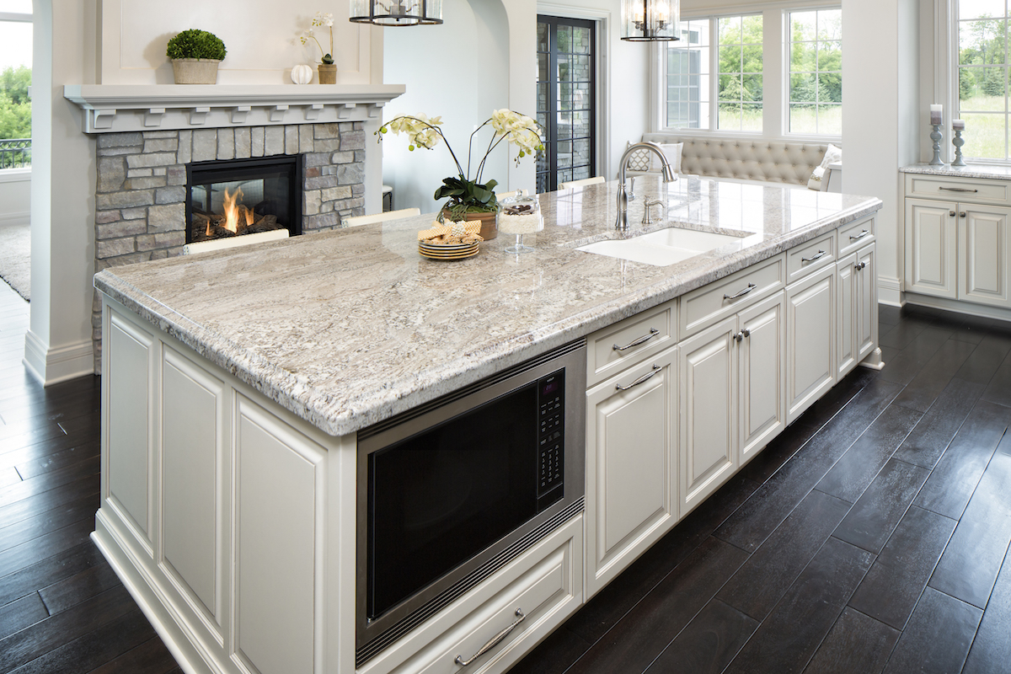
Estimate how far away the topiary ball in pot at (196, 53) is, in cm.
381.4
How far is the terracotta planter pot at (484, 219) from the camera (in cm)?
263.1
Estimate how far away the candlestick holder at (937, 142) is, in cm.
482.0
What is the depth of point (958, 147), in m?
4.840
